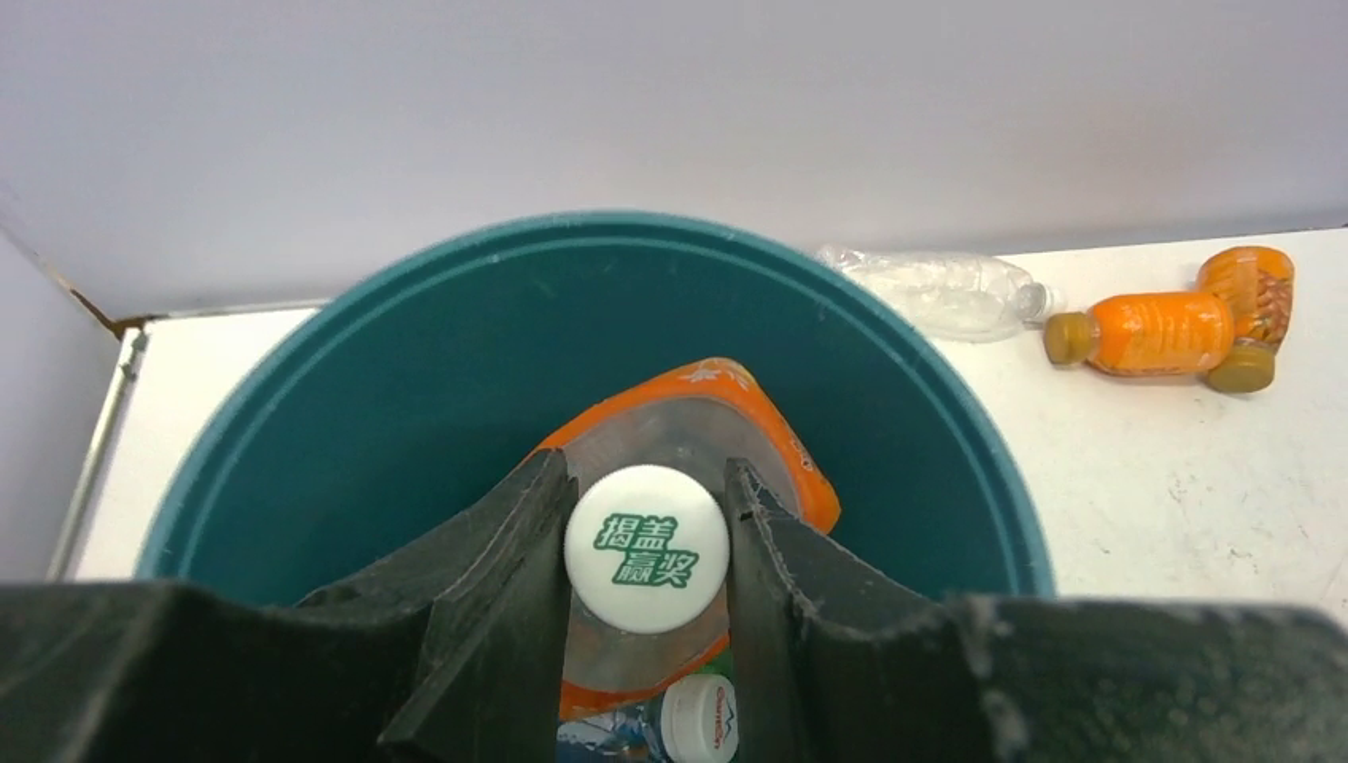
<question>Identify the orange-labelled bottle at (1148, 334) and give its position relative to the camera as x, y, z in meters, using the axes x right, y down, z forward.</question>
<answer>(0.361, -0.042, 0.514)</answer>
